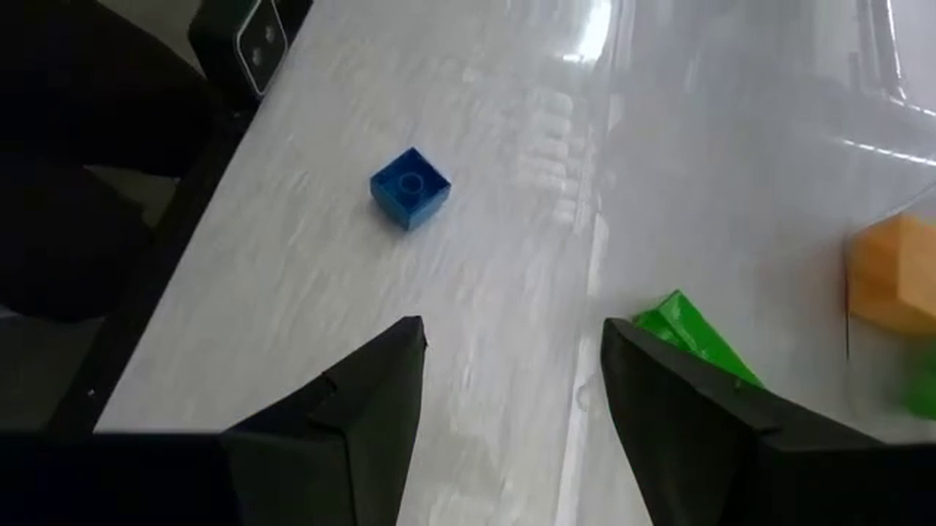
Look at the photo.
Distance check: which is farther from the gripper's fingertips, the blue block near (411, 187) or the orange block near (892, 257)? The orange block
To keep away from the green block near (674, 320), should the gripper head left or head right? Left
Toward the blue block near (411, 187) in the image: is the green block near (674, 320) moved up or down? Up
